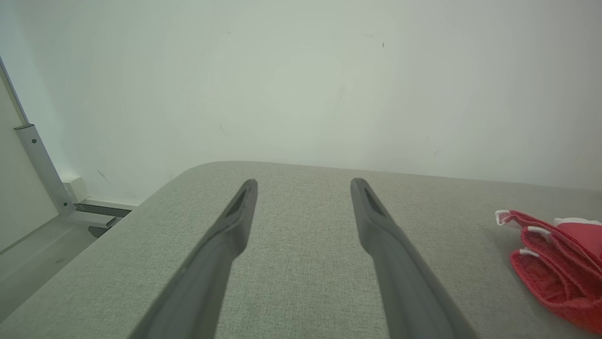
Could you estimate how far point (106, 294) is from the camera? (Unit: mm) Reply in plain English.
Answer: I'd say 222 mm.
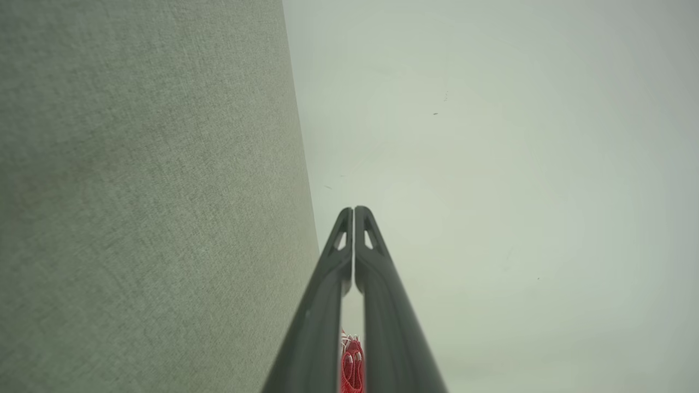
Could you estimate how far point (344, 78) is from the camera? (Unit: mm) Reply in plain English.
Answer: I'd say 456 mm.
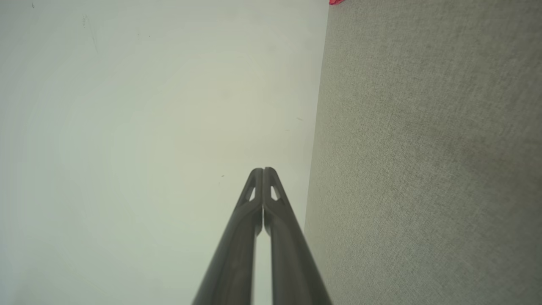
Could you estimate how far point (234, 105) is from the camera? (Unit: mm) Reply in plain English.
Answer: I'd say 506 mm.
